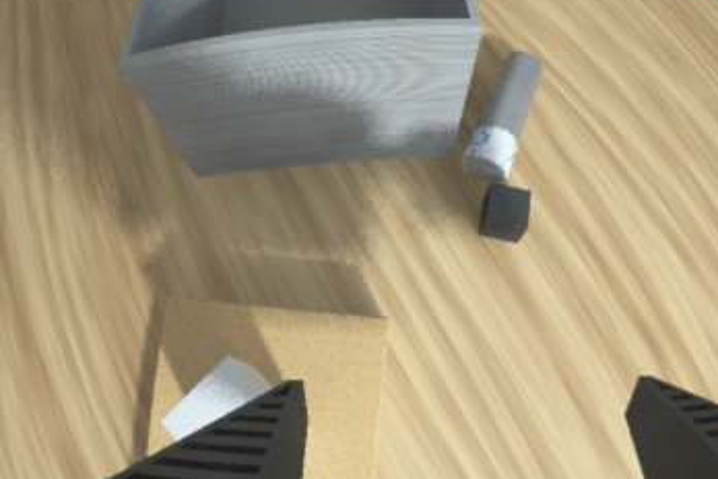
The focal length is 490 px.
### Work out where to send the fingers, relative to themselves, to reach the battery. (in cm) Number only. Positive means right and down and forward.
+2.8, -5.4, +12.1

### To reach the block at (504, 213), how far do I go left or right, up or down, forward or back, in cm? Number only. Positive means right and down and forward.
+2.4, -1.9, +9.1

### In this wrist-cam shot, is the box at (281, 354) on the left or the right side of the fingers?
left

### From the wrist camera view, how far is point (316, 341) from the fingertips, in cm? Number only.
7.5

### gripper pushed 11 cm where it points... still short of the box at (281, 354)?
no

